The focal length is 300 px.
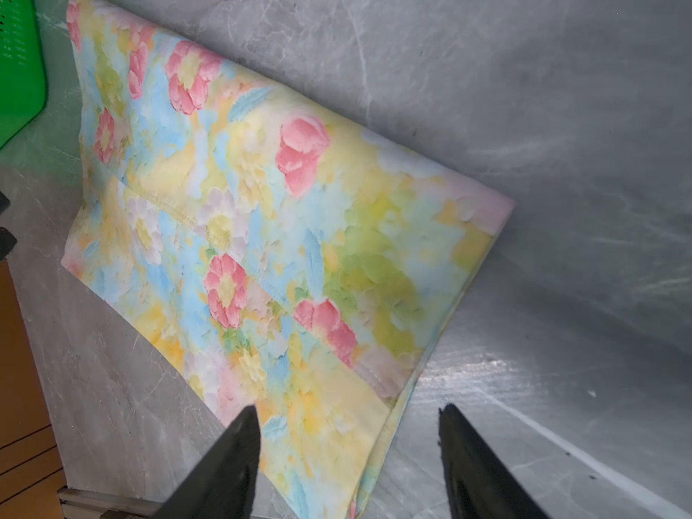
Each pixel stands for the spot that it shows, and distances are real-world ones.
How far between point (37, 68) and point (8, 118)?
6.5 centimetres

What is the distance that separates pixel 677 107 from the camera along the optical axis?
9.3 cm

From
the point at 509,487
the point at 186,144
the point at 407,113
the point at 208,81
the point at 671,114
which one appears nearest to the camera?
the point at 509,487

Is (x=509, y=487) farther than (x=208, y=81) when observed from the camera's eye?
No

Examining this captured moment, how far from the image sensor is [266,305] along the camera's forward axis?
17.2 cm

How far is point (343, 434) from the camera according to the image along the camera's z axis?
149mm

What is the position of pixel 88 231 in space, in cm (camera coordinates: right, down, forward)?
(-25.6, -2.6, 30.3)

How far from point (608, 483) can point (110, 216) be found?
370 millimetres

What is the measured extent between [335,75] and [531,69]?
0.289 ft

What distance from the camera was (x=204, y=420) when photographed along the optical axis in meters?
0.263

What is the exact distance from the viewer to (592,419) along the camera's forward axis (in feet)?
0.386

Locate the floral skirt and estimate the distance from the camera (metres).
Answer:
(283, 248), 0.154 metres

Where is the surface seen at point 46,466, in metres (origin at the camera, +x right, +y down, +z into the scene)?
(-0.512, 0.331, 0.536)

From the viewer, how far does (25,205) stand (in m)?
0.436

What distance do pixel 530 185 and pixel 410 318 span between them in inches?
2.65

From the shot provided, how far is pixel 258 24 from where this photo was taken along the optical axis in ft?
0.566

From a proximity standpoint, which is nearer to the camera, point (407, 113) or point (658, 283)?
point (658, 283)

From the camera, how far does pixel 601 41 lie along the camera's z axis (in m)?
0.099
